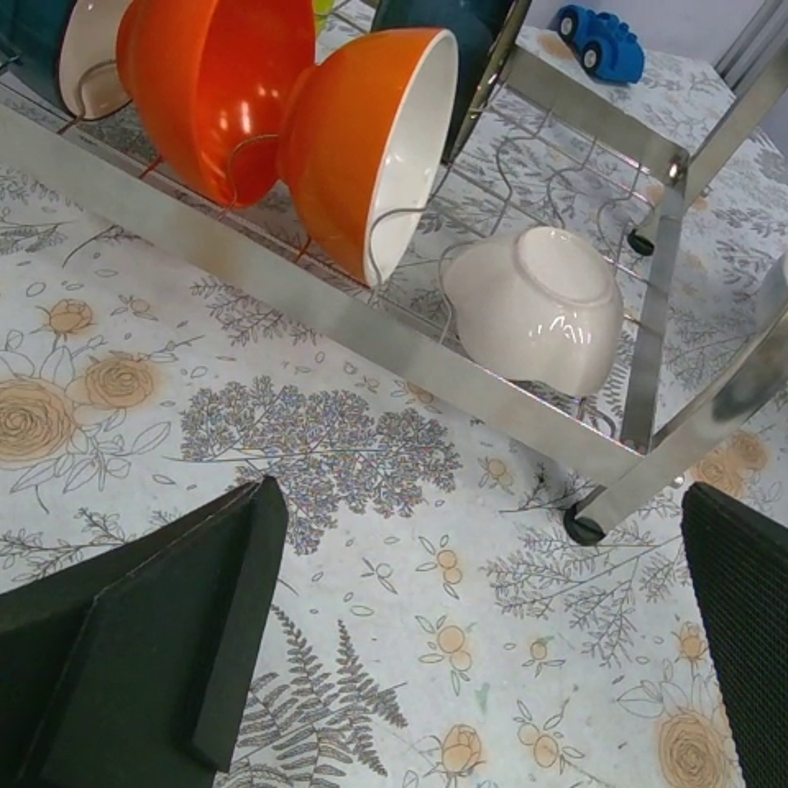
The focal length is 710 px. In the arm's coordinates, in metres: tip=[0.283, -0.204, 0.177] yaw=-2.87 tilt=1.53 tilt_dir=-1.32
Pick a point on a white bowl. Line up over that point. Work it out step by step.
White bowl: pixel (529, 279)
Where the gripper would land: (300, 691)
Offset right in the image ≈ 0.059 m
Offset up in the image ≈ 0.166 m
Image right, in the arm's axes = (cos(yaw), sin(yaw)) = (cos(-2.87), sin(-2.87)) = (-0.963, -0.268)
Image up, in the arm's axes = (-sin(yaw), cos(yaw)) = (0.268, -0.963)
Move = offset right * image right + offset up * image up = 0.059 * (-0.963, -0.268) + 0.166 * (0.268, -0.963) = (-0.012, -0.176) m
New position = tip + move = (0.283, -0.204) + (-0.012, -0.176) = (0.271, -0.380) m
Distance to move = sqrt((-0.012)^2 + (-0.176)^2) = 0.176 m
Lined up already (within 0.02 m)? 0.176 >= 0.02, so no
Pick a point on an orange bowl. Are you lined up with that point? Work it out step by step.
Orange bowl: pixel (181, 64)
Where the gripper would land: (300, 691)
Offset right in the image ≈ -0.103 m
Offset up in the image ≈ 0.190 m
Image right, in the arm's axes = (cos(yaw), sin(yaw)) = (cos(-2.87), sin(-2.87)) = (-0.963, -0.268)
Image up, in the arm's axes = (-sin(yaw), cos(yaw)) = (0.268, -0.963)
Move = offset right * image right + offset up * image up = -0.103 * (-0.963, -0.268) + 0.190 * (0.268, -0.963) = (0.150, -0.155) m
New position = tip + move = (0.283, -0.204) + (0.150, -0.155) = (0.433, -0.359) m
Distance to move = sqrt(0.150^2 + (-0.155)^2) = 0.216 m
Lined up (within 0.02 m)? 0.216 >= 0.02, so no
